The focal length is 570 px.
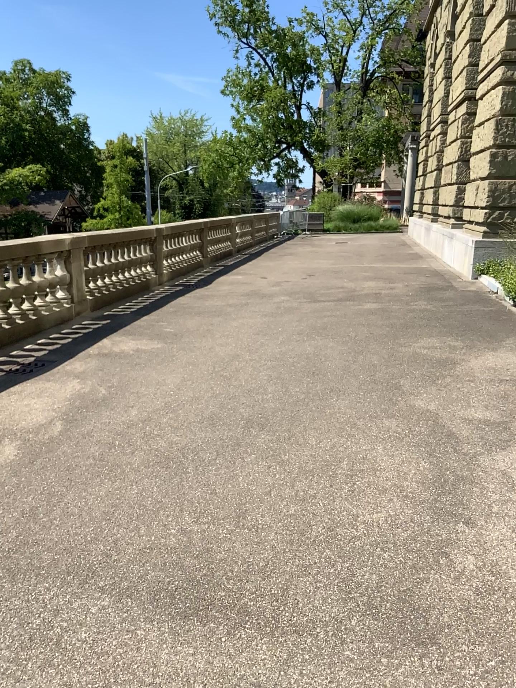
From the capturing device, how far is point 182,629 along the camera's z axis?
2066mm

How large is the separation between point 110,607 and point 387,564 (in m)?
1.13

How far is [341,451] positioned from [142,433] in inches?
50.7

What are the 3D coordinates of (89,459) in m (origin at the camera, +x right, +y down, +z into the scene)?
(-0.99, 0.72, 3.36)

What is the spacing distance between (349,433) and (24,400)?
8.33 ft

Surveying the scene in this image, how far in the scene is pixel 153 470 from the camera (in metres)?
3.22

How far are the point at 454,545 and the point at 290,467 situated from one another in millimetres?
1016

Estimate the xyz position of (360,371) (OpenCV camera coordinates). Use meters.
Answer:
(0.89, 0.30, 4.93)

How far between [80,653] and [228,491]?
1.18 m

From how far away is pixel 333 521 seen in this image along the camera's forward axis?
2.72m

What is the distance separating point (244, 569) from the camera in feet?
7.83

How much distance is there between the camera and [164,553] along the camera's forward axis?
2488 millimetres

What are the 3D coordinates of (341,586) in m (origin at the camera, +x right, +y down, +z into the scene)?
(0.34, 0.99, 2.28)

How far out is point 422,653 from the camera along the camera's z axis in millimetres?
1953

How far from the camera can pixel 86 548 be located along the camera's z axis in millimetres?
2529

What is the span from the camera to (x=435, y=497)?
9.56 feet

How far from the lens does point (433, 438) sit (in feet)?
11.8

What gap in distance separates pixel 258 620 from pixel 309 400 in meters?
2.30
